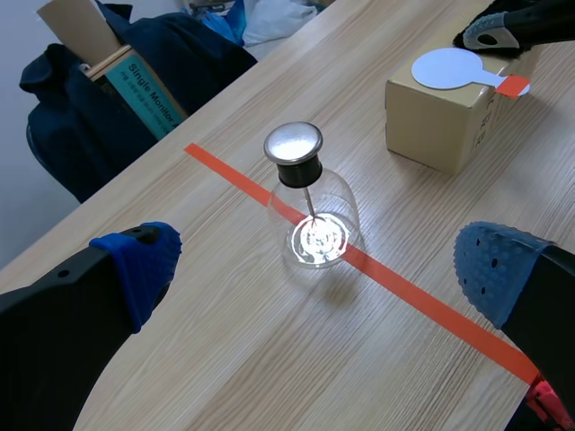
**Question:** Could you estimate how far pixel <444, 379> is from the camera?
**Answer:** 303 mm

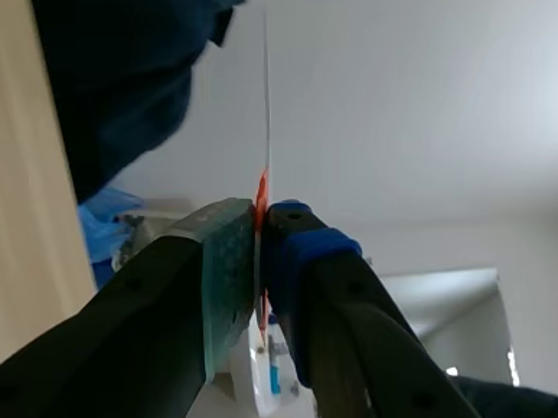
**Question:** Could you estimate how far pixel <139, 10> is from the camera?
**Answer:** 503 mm

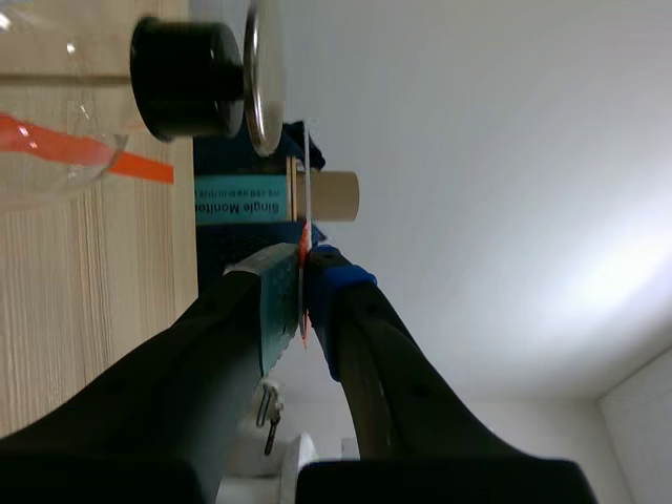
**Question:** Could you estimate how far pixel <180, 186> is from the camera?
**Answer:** 453 mm

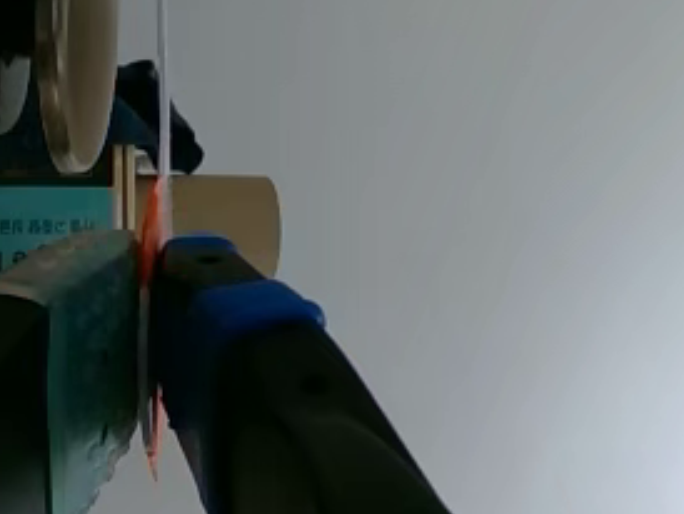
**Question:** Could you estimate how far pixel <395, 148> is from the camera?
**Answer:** 1175 mm

